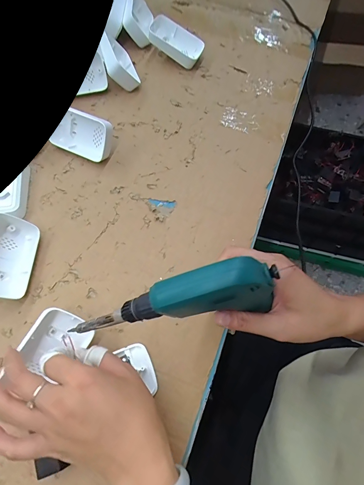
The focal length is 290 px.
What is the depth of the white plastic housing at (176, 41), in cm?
51.4
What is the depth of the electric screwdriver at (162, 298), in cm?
24.1
